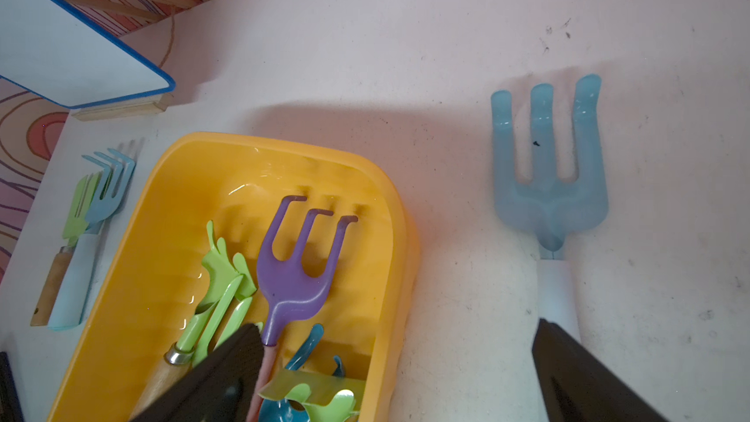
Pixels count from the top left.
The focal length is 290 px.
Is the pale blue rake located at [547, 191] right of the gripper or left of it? right
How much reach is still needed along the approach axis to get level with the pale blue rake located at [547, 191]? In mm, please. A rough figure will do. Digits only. 104
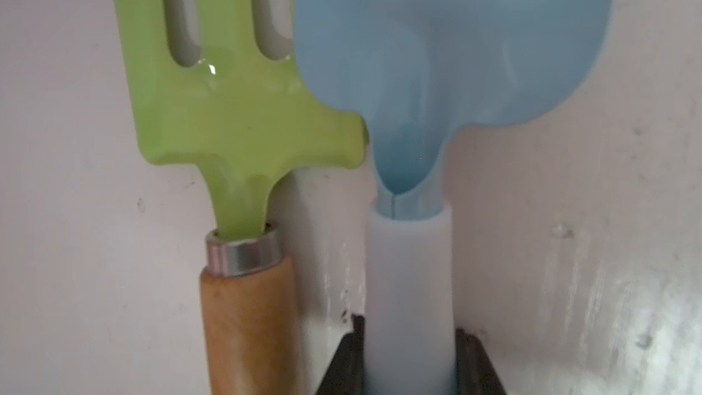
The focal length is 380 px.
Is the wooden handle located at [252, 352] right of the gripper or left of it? left
